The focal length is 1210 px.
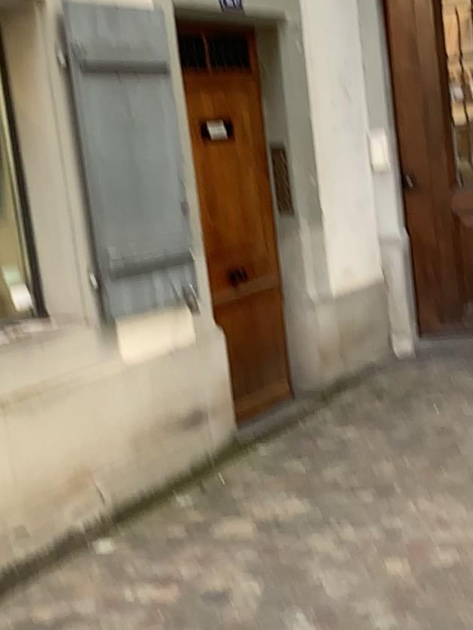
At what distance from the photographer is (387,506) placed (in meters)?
4.34

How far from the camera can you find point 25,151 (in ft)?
15.3

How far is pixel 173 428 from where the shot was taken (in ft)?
16.4

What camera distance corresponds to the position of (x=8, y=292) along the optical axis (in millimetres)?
4809

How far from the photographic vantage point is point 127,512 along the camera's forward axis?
15.7 feet

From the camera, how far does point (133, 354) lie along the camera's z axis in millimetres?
4852
